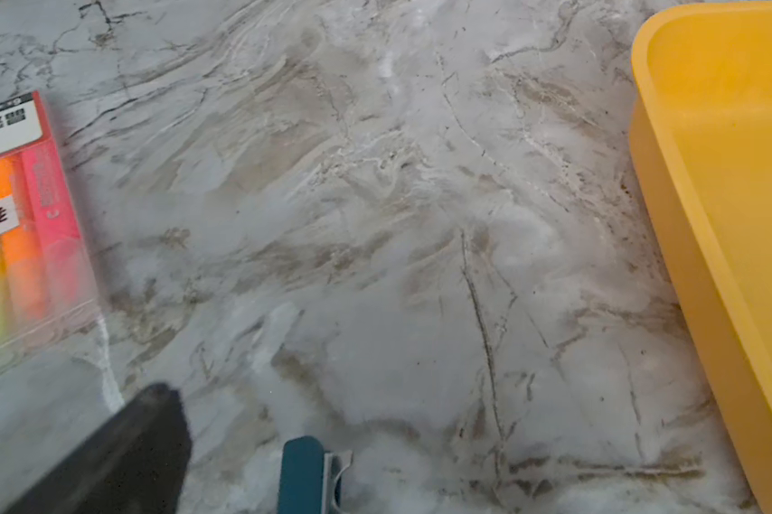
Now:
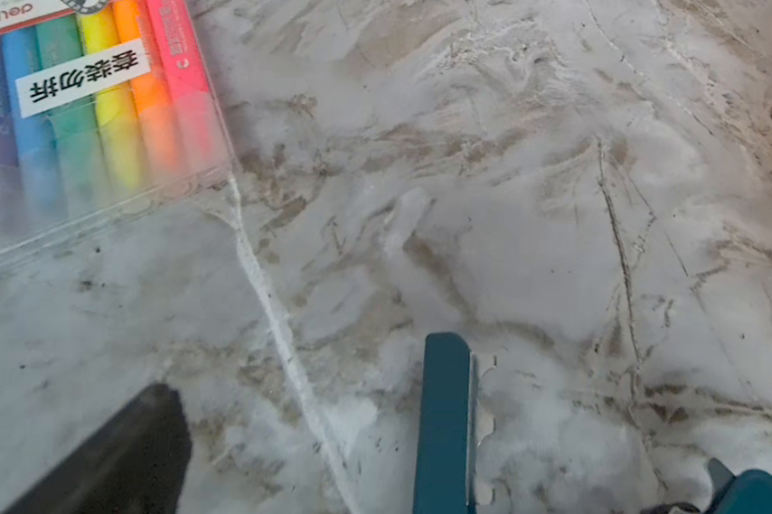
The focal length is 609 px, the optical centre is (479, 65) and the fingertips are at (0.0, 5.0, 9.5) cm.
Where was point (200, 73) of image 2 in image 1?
[70, 220]
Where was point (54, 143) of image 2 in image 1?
out of view
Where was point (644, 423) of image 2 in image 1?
[508, 501]
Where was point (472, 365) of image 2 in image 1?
[329, 465]
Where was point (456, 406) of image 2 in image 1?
[309, 509]
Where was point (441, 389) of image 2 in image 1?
[295, 495]
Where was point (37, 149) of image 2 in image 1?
out of view
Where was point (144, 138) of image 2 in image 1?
[9, 290]
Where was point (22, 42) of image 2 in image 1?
out of view
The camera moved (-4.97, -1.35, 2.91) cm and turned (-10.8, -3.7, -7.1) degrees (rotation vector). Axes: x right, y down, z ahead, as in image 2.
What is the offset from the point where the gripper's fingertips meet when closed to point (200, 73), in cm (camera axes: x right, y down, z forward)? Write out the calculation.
Match in image 1: (70, 220)
Lens distortion: small
Corrected for the turn = (70, 220) rotated by (10.8, 3.7, 7.1) degrees = (125, 53)
Shift in x = 125 - 200 = -75 px
Pixels from centre = 125 - 479 = -354 px
Depth = (focal length * move right - pixels from centre * move ahead) / shift = (609 * (-4.97) - (-354) * 2.91) / (-75) = (-3026.73 - (-1030.14)) / (-75) = -1996.59 / (-75) = 26.6 cm
Right of the camera = (x - centre x) * depth / focal length = (200 - 479) * 26.6 / 609 = -12.2 cm
Down from the camera = (y - centre y) * depth / focal length = (73 - 65) * 26.6 / 609 = 0.3 cm
From the fingertips = (right, down, depth) - fingertips = (-12.2, 0.3, 26.6) - (0.0, 5.0, 9.5) = (-12.2, -4.7, 17.1) cm
If I closed now, would that point be between the fingertips? no
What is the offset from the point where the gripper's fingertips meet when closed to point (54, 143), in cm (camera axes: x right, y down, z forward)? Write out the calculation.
Match in image 1: out of view, so can't triangulate
Depth: about 24.2 cm
Right of the camera: about -16.9 cm
Down from the camera: about 2.8 cm
From the fingertips = (right, down, depth) - fingertips = (-16.9, 2.8, 24.2) - (0.0, 5.0, 9.5) = (-16.9, -2.2, 14.7) cm
If I closed now, would that point be between the fingertips? no
